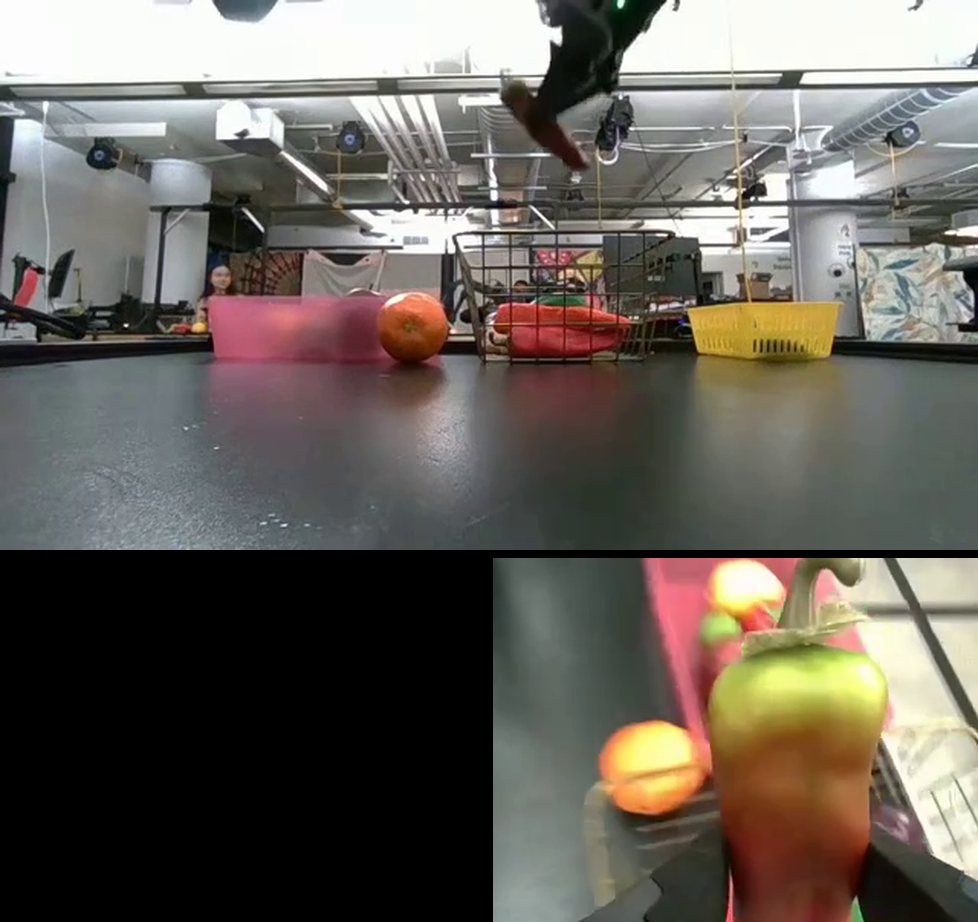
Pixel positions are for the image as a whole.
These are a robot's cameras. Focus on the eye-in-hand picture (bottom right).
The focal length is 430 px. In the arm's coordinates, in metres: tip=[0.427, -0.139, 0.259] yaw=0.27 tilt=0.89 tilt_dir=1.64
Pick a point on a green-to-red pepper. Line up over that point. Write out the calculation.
Green-to-red pepper: pixel (795, 788)
Going straight down, the gripper lands at: (801, 844)
Error right in the picture: about -0.010 m
Error up in the picture: about 0.002 m
Picture right, in the arm's axes = (cos(yaw), sin(yaw)) = (cos(0.27), sin(0.27)) = (0.964, 0.267)
Picture up, in the arm's axes = (-sin(yaw), cos(yaw)) = (-0.267, 0.964)
Move = error right * picture right + error up * picture up = -0.010 * (0.964, 0.267) + 0.002 * (-0.267, 0.964) = (-0.010, -0.001) m
Goal = tip + move = (0.427, -0.139) + (-0.010, -0.001) = (0.417, -0.140) m
Length of the move = sqrt((-0.010)^2 + (-0.001)^2) = 0.010 m
Lined up already (within 0.02 m)? 0.010 < 0.02, so yes
